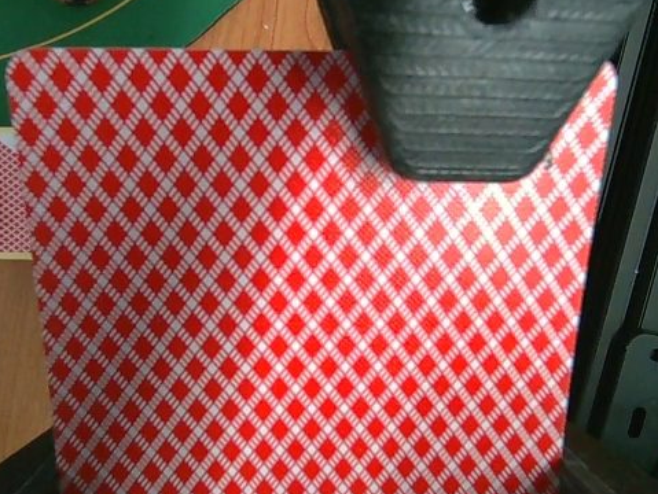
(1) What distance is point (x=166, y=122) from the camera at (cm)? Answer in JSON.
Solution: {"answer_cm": 5.8}
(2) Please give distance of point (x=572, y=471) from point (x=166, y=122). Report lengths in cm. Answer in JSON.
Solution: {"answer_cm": 6.6}
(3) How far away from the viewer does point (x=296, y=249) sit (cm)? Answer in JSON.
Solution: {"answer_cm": 6.2}
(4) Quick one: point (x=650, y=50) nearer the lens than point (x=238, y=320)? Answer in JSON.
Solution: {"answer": false}
